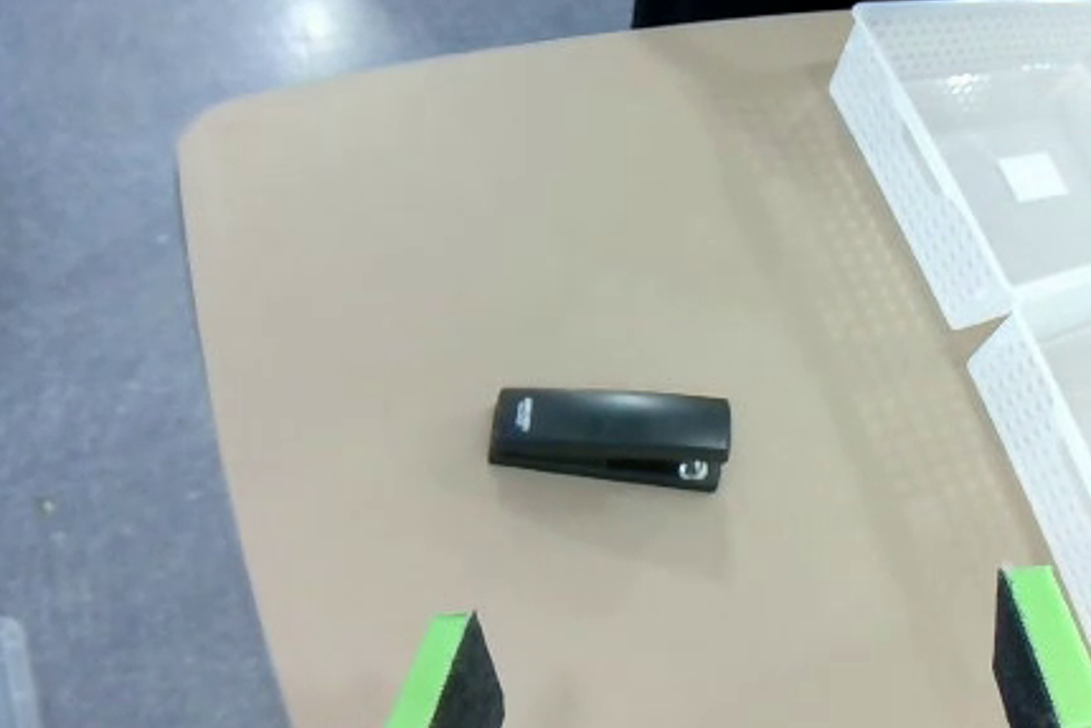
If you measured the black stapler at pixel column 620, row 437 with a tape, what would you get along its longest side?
11.3 cm
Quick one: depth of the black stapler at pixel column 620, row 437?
42.7 cm
